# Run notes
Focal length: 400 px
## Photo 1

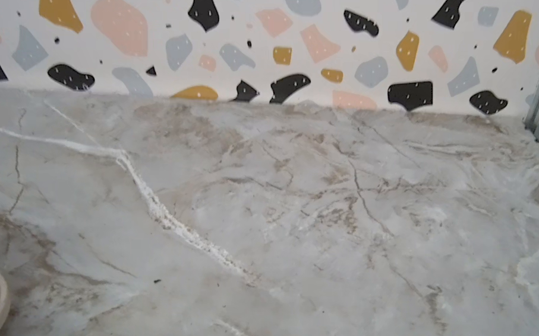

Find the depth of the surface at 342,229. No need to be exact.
roughly 292 mm
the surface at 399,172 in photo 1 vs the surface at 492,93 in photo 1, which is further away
the surface at 492,93 in photo 1
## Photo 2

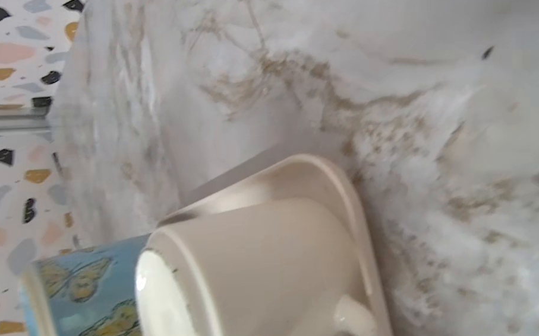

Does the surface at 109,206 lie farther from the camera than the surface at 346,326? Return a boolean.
true
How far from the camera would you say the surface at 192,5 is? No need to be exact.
roughly 302 mm
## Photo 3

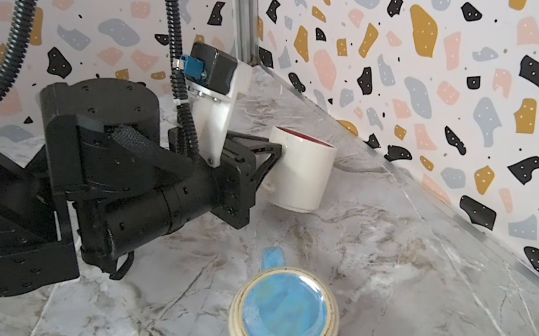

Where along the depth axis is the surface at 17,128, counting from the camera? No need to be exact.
roughly 688 mm
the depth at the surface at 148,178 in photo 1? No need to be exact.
roughly 350 mm
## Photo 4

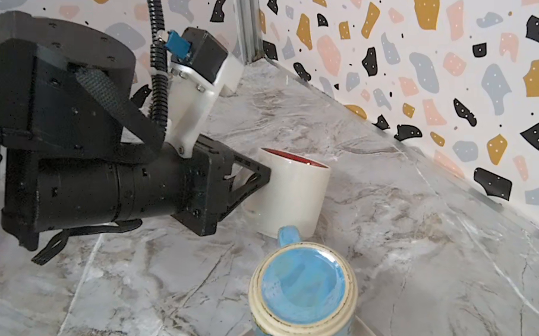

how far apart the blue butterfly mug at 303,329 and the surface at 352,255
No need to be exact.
roughly 198 mm
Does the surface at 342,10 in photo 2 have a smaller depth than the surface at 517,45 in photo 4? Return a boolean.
true
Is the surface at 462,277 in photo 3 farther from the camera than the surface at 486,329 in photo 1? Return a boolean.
true
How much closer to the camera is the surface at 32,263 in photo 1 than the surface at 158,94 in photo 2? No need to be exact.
97 mm
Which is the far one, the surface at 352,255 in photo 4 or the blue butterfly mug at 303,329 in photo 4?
the surface at 352,255 in photo 4
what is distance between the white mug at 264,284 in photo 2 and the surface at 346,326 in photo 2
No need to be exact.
roughly 40 mm
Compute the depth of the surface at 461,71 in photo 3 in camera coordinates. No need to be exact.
roughly 487 mm
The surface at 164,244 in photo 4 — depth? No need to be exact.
roughly 492 mm
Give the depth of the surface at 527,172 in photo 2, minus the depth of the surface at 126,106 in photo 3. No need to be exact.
-167 mm
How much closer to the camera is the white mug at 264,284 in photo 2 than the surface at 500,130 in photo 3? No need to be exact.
305 mm
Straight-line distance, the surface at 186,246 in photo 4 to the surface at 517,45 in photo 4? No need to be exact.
roughly 442 mm
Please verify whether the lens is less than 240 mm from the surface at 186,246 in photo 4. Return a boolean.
false
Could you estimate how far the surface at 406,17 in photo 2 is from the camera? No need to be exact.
roughly 157 mm
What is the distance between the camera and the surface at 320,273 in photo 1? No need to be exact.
roughly 258 mm
